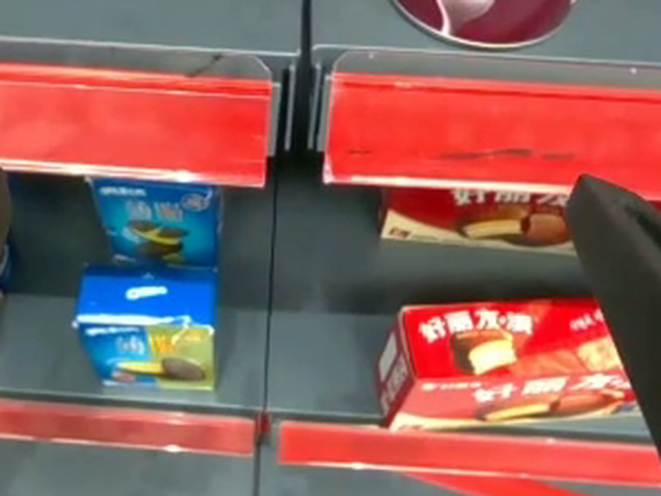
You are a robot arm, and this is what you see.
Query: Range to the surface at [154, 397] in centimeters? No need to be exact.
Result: 56
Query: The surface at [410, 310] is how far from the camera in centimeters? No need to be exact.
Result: 52
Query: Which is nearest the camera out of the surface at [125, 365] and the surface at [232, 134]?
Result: surface at [232, 134]
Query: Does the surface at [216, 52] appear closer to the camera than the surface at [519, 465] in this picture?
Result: yes
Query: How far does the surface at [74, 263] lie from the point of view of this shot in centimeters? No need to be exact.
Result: 61
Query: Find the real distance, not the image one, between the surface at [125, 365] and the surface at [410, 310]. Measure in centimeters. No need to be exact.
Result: 21
